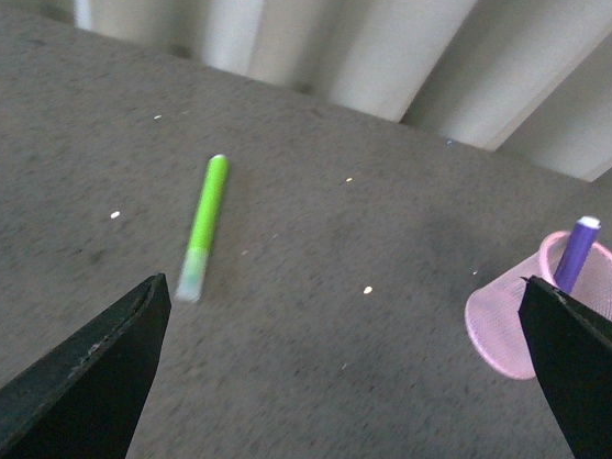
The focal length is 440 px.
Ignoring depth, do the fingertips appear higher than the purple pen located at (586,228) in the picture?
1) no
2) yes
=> 1)
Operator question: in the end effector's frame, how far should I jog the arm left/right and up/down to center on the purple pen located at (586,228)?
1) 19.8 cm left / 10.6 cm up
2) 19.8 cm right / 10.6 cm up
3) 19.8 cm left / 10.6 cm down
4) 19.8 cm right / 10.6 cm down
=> 4)
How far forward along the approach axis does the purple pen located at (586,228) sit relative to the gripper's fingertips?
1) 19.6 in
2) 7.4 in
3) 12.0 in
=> 2)
